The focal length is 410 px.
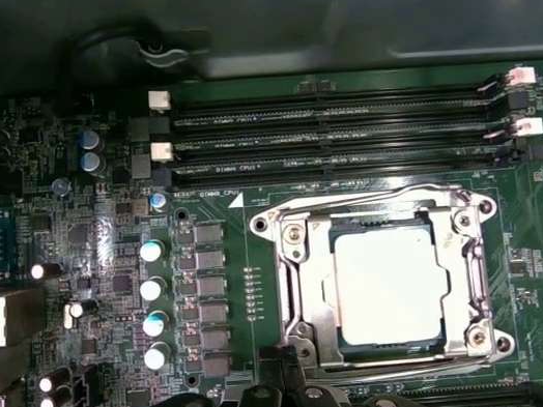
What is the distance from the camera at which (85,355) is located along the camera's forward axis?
0.528 feet

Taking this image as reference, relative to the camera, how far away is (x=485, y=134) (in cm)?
17.5

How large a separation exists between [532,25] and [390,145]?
0.219 ft

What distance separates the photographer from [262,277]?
0.550ft

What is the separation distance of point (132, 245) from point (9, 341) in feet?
0.176

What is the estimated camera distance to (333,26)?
14.7cm

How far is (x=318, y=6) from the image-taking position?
13.4 centimetres

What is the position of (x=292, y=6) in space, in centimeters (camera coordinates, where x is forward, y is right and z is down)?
(13.3, 0.7, -6.4)

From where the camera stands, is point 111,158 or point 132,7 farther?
point 111,158

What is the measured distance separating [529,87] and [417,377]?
0.435ft

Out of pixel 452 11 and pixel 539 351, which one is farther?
pixel 539 351

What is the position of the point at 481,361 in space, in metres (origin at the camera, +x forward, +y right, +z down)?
(0.169, 0.084, 0.063)

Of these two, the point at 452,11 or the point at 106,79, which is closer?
the point at 452,11

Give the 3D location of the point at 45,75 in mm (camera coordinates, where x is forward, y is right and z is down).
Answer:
(159, -92, -52)

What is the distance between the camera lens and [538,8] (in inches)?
5.78

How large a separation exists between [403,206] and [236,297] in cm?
7.7

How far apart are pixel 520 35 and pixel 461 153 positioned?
0.050m

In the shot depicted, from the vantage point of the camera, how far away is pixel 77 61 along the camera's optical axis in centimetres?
14.8

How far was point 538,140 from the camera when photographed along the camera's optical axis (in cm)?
16.3

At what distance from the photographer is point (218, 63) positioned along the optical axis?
0.168m

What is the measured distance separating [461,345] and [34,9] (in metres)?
0.192
